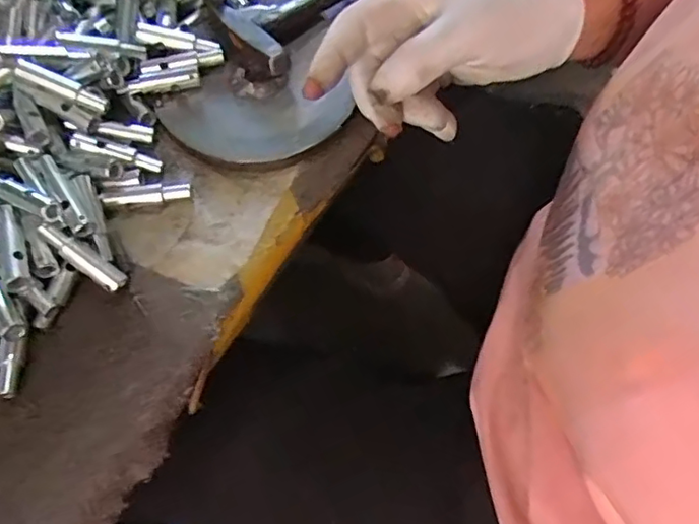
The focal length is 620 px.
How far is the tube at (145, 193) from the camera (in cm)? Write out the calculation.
Edge pixels: (100, 201), (191, 189)
Real size ≈ 5.2 cm
Size in the image = √((191 - 100)² + (201 - 189)²) = 92 px
Distance = focal length × real size / size in the image = 620 × 5.2 / 92 = 35.0 cm
